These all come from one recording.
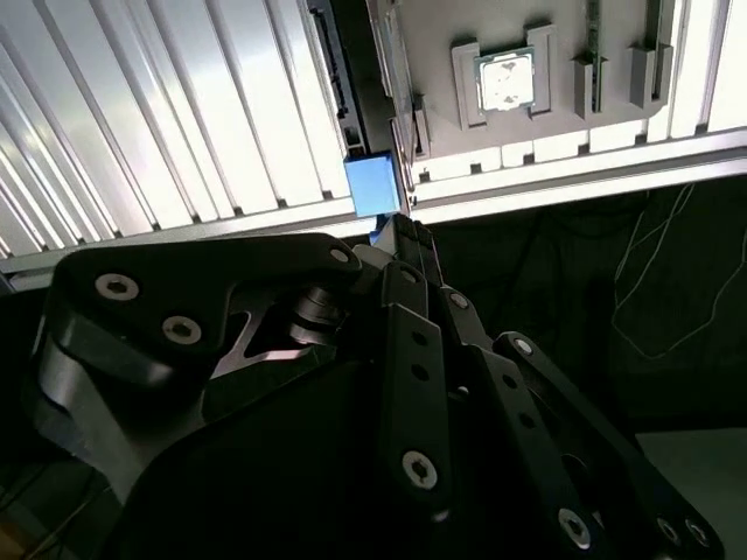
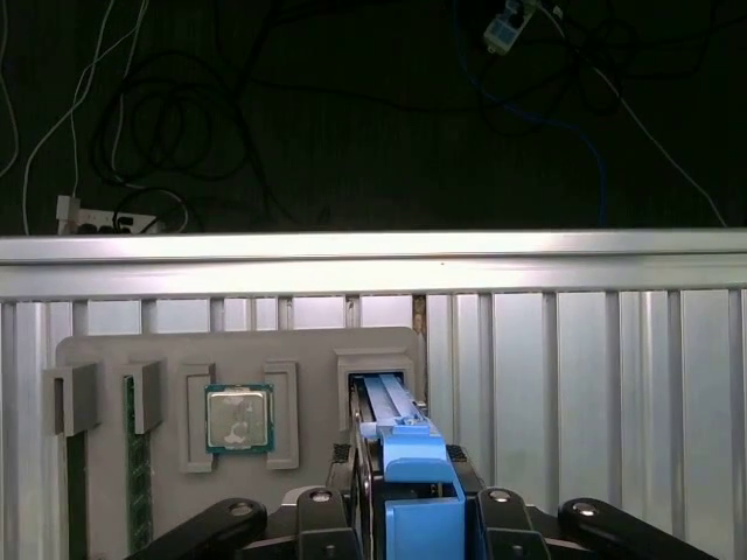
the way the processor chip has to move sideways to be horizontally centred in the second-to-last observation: left.
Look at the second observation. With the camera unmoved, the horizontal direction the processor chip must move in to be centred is right.
